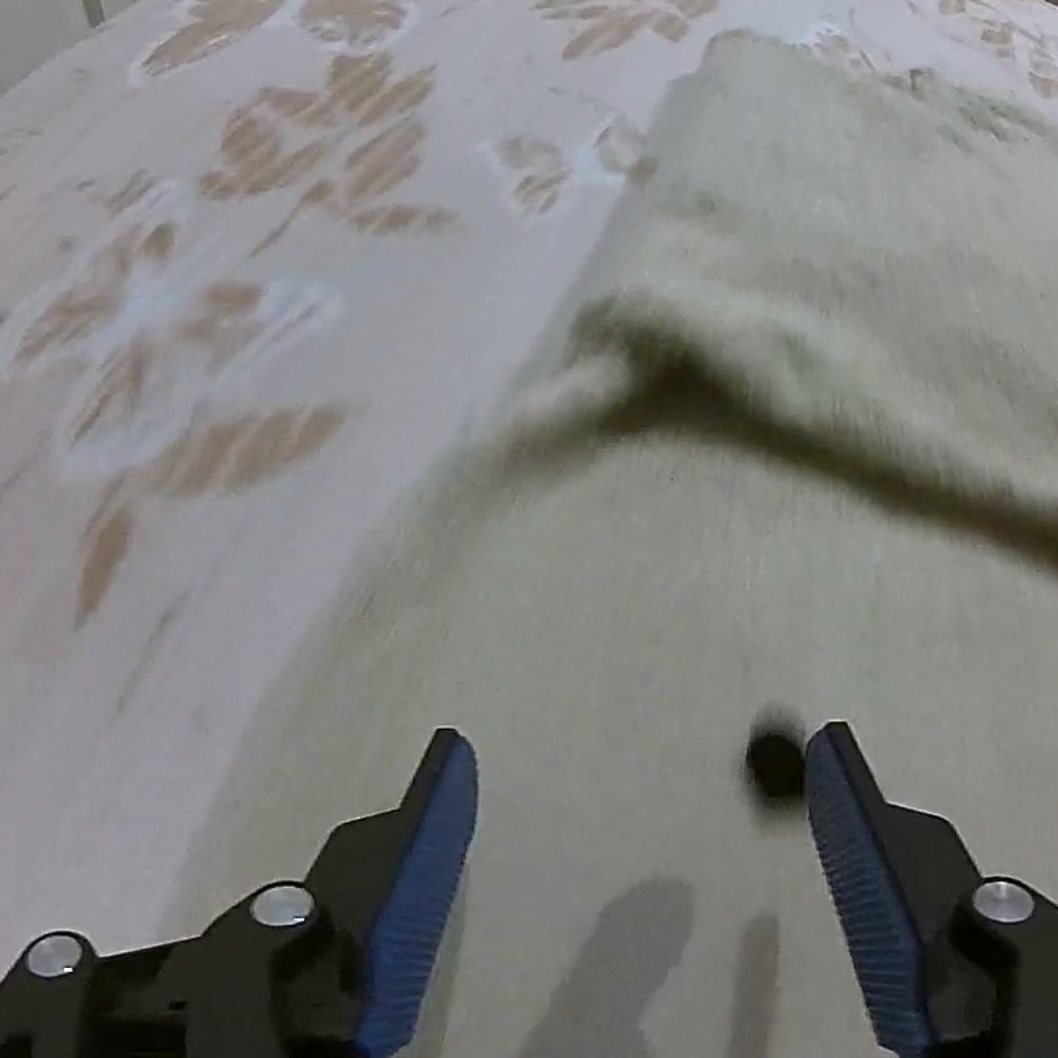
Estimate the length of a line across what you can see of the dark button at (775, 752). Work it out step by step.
Physical size ≈ 1.7 cm
Edge pixels: (775, 722), (775, 809)
Size in the image = 809 − 722 = 87 px
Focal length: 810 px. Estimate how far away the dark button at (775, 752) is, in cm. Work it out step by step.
Depth = focal length × physical size ÷ size in the image = 810 × 1.7 ÷ 87 = 15.8 cm
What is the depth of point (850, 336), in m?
0.20
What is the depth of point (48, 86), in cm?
26.9
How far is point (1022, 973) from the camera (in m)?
0.07
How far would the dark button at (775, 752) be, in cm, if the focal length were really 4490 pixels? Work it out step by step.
Depth = focal length × physical size ÷ size in the image = 4490 × 1.7 ÷ 87 = 87.7 cm
